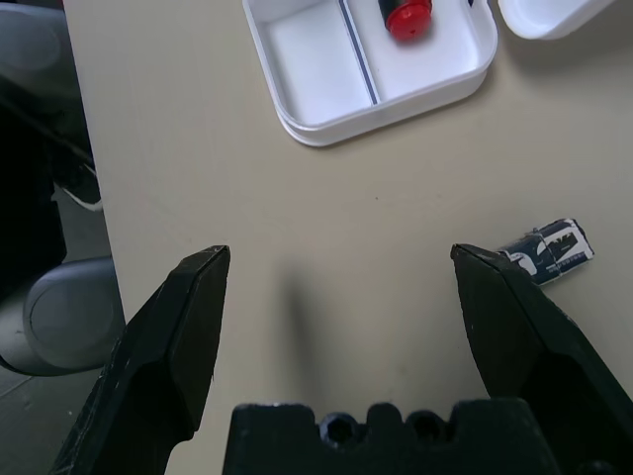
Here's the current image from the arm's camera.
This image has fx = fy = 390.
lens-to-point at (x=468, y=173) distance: 150 millimeters.
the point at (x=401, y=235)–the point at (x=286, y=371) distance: 69 millimeters.
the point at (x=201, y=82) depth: 171 millimeters.
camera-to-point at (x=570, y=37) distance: 152 millimeters.
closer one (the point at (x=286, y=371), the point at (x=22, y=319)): The point at (x=286, y=371).
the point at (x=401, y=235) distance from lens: 151 millimeters.
